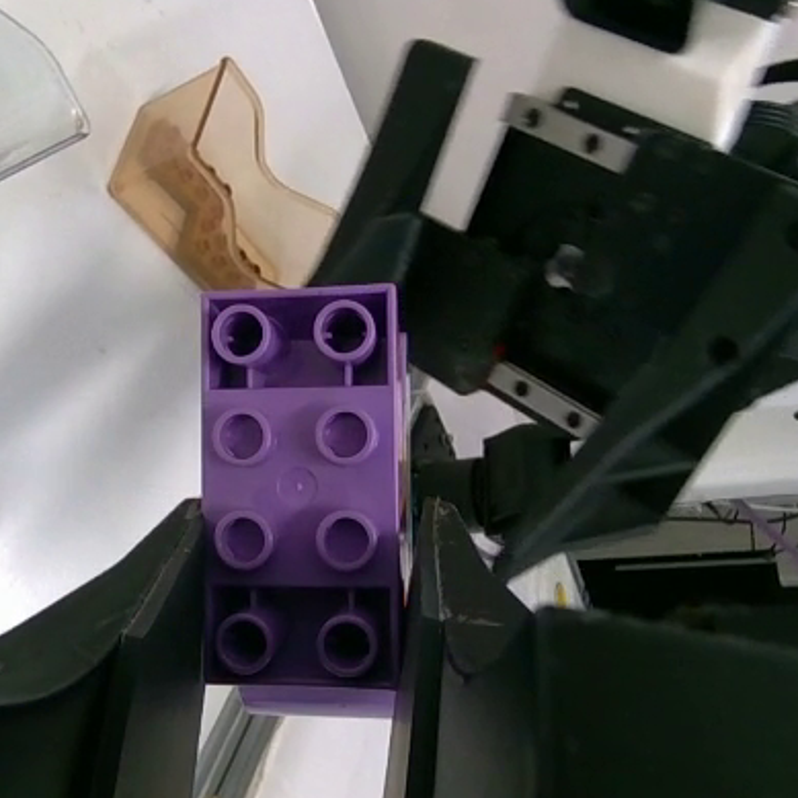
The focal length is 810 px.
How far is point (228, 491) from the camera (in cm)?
13.1
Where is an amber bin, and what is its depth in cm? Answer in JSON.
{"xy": [195, 183], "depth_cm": 40.8}
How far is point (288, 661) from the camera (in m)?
0.13
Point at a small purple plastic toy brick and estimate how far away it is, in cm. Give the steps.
Pixel: (304, 376)
Edge pixels: (305, 290), (305, 710)
Apparent size = 710 - 290 = 420 px
Actual size: about 6.9 cm
Distance = focal length * actual size / apparent size = 810 * 6.9 / 420 = 13.3 cm
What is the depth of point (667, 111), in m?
0.23
